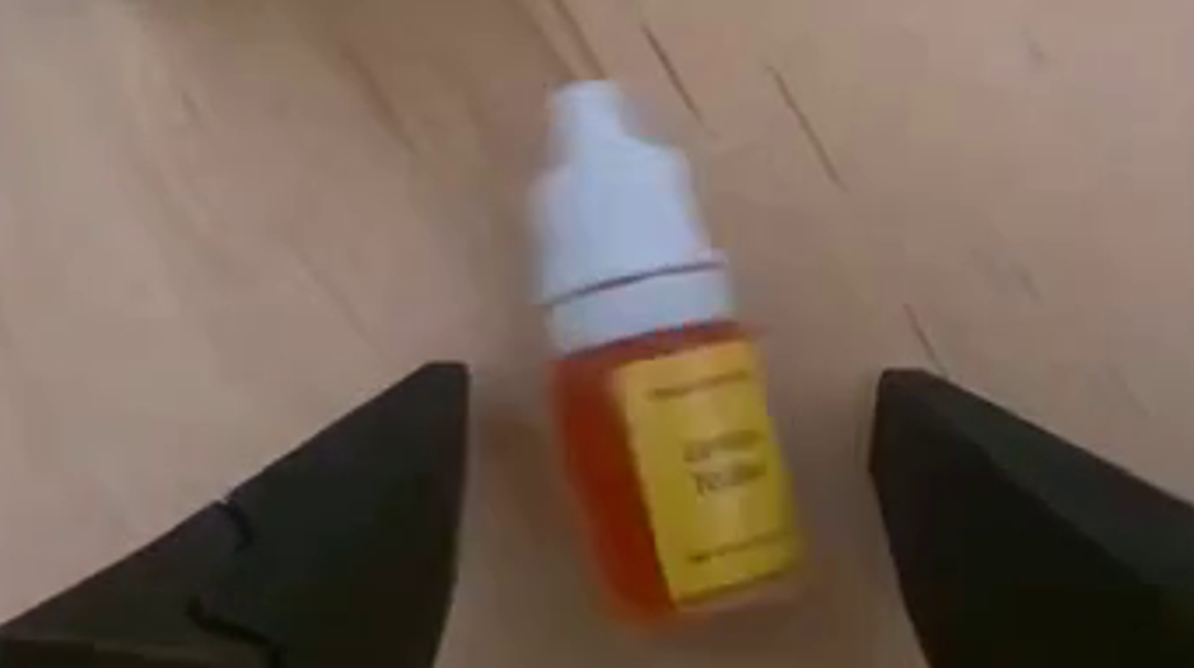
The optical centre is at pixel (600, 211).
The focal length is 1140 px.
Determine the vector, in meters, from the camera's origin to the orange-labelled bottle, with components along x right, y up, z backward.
(0.008, -0.023, -0.095)

